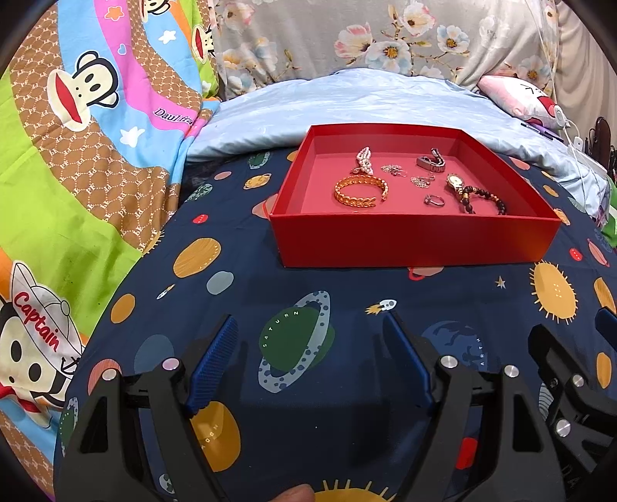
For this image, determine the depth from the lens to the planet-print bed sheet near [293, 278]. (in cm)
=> About 17.7 cm
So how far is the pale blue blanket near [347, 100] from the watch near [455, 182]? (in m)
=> About 0.417 m
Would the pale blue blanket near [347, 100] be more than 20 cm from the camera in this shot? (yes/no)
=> Yes
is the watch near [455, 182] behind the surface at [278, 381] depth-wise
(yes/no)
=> Yes
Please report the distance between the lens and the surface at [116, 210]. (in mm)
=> About 260 mm
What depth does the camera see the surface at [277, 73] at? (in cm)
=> About 89.6 cm
